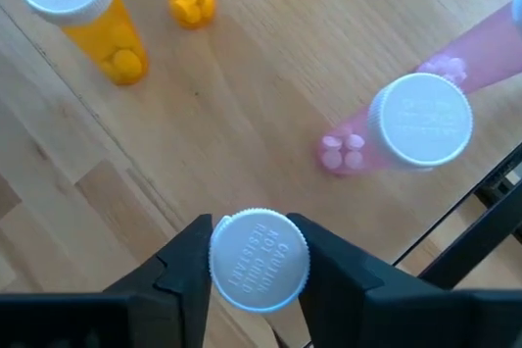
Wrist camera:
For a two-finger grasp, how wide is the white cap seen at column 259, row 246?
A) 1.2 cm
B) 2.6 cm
B)
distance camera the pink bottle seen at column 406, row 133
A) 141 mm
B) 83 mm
B)
